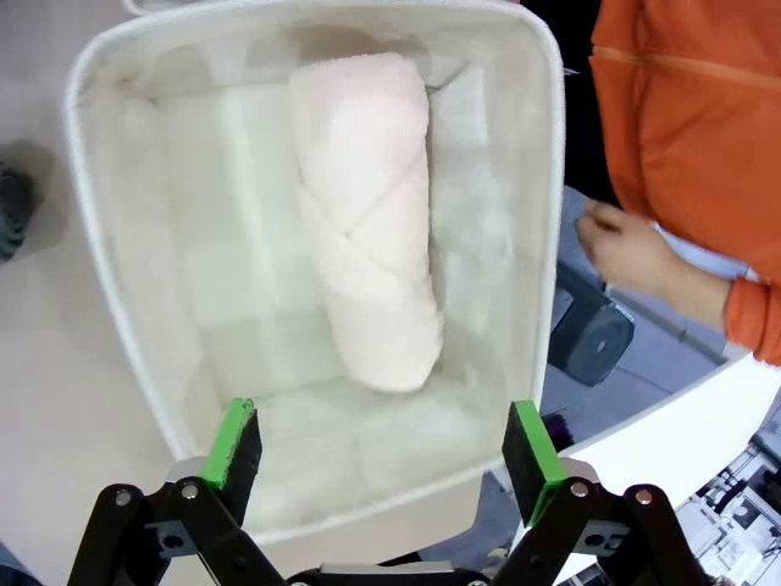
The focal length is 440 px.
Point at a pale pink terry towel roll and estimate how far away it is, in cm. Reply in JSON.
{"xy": [359, 106], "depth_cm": 20.1}
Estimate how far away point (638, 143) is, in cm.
39.7
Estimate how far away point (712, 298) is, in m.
0.365
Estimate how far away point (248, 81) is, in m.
0.235
